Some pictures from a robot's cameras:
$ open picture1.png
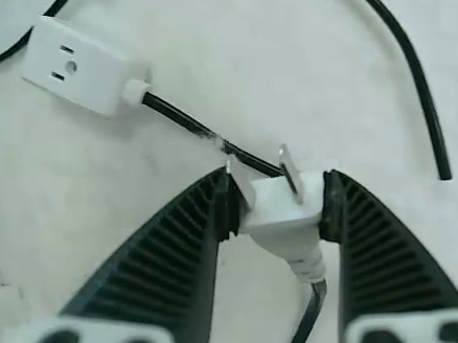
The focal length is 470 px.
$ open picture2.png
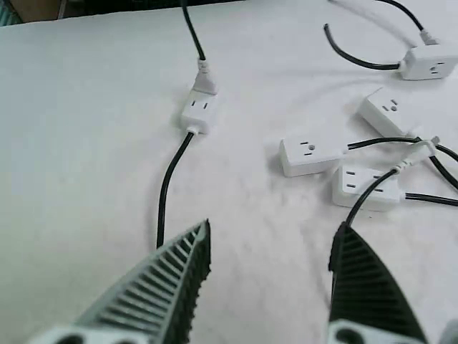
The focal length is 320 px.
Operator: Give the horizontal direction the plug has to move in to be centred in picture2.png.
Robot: left
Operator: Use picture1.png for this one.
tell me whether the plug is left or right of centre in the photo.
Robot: left
